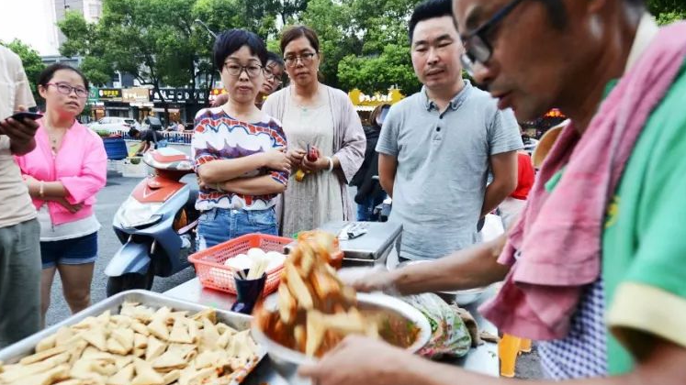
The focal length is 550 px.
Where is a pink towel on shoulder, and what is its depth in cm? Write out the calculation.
Position in the image: (581, 199)
Opposite edges: (510, 332), (682, 20)
Apparent span = sqrt((682 - 510)^2 + (332 - 20)^2) = 356 px
Actual span: about 42.5 cm
Depth = focal length * actual span / apparent span = 550 * 42.5 / 356 = 65.7 cm
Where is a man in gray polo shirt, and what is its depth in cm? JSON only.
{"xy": [444, 145], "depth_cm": 187.1}
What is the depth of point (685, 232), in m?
0.511
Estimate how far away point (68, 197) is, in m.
2.021
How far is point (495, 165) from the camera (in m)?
1.892
